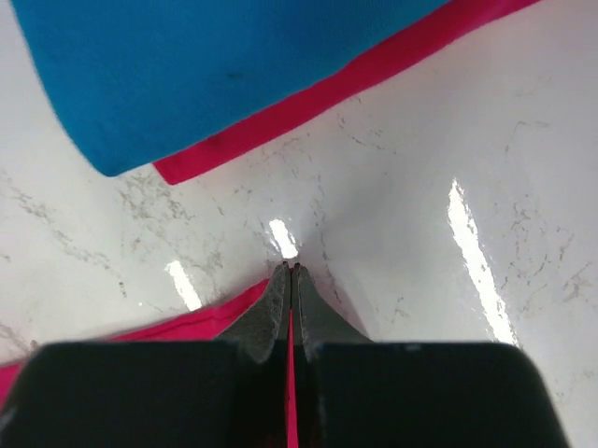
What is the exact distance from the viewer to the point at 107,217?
191mm

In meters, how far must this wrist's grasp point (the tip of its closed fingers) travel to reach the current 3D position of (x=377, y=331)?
0.048

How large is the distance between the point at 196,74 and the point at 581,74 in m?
0.122

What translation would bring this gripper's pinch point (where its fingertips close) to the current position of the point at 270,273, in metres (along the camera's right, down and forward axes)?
(-0.011, 0.002, 0.022)

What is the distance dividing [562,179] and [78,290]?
0.244m

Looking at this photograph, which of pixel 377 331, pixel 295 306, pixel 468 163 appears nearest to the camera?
pixel 295 306

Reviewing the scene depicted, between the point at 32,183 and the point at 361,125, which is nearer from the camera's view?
the point at 361,125

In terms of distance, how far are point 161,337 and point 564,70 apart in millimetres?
213

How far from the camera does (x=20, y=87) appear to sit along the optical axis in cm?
18.7

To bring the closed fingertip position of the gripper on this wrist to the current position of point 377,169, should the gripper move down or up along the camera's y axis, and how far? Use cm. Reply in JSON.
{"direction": "up", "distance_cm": 4.3}

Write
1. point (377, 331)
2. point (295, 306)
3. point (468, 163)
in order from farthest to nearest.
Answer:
point (377, 331), point (468, 163), point (295, 306)

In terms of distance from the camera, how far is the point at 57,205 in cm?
20.0

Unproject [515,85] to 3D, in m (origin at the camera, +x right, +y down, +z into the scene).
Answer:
(0.075, -0.048, 0.124)

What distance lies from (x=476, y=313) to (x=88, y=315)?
208 millimetres

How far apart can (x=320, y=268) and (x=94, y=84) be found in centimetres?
10.8

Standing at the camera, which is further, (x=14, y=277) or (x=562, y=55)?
(x=14, y=277)

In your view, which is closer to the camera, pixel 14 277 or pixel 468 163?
pixel 468 163

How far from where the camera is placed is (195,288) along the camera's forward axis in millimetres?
186

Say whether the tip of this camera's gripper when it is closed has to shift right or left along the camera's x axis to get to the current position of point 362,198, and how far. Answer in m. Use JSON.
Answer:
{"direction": "right", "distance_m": 0.028}

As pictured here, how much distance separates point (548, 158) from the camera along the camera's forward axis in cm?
12.7

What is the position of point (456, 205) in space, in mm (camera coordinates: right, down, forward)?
(61, -7, 140)

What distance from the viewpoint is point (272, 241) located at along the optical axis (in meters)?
0.167

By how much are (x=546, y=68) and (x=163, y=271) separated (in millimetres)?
184

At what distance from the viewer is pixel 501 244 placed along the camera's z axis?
0.139 metres

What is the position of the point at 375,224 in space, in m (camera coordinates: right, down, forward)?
(0.032, 0.000, 0.151)

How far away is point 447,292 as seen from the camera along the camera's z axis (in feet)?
0.490

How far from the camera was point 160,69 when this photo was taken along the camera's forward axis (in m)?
0.099
